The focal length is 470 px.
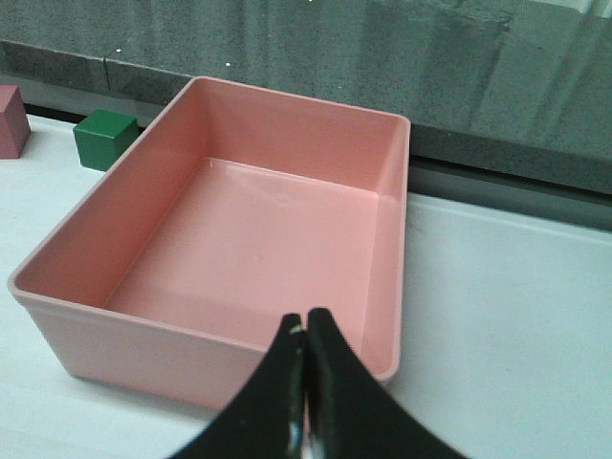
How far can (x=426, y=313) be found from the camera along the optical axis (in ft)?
1.435

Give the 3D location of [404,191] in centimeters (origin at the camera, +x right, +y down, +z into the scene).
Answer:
(8.8, -2.3, 41.1)

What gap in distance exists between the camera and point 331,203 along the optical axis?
53.7 centimetres

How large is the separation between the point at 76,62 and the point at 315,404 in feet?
1.834

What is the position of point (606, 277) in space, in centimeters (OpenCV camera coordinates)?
(32.3, 6.3, 50.5)

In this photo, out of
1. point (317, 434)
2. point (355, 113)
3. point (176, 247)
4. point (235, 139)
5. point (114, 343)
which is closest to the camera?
point (317, 434)

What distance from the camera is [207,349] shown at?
28.0 centimetres

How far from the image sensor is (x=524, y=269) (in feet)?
1.634

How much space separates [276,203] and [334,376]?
0.446 metres

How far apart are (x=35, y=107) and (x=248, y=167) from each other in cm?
28.1

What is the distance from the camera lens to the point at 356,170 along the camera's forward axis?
54.9 cm

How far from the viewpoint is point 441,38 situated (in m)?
0.728

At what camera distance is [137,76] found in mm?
536

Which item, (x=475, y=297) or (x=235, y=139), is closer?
(x=475, y=297)

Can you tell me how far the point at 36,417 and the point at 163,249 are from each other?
0.172m

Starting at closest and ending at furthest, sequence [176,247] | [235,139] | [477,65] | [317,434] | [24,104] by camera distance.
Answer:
[317,434] < [176,247] < [235,139] < [24,104] < [477,65]

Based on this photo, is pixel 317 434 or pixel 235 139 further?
pixel 235 139

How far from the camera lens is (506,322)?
441 millimetres

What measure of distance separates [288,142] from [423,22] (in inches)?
15.63

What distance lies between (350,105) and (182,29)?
0.864 feet

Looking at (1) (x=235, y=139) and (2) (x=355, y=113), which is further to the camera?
(1) (x=235, y=139)

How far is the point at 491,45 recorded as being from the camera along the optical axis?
734 mm

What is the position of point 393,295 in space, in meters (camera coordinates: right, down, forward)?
(0.064, 0.054, 0.331)
